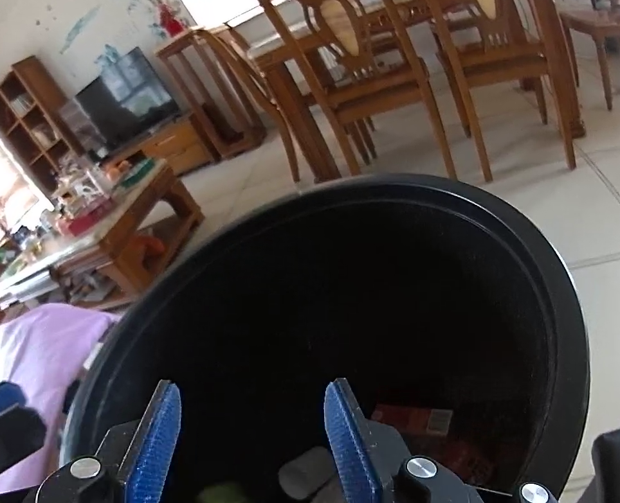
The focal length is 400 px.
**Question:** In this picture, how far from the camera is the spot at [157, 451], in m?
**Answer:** 0.08 meters

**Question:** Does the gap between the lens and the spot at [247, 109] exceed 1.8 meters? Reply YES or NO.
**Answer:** YES

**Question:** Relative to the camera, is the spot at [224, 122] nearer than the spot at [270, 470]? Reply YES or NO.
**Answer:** NO

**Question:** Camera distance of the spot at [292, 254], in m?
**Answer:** 0.30 meters

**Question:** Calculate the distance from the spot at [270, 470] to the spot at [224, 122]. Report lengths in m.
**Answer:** 3.39 meters

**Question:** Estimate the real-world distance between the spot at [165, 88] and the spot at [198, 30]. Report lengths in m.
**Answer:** 1.58 meters

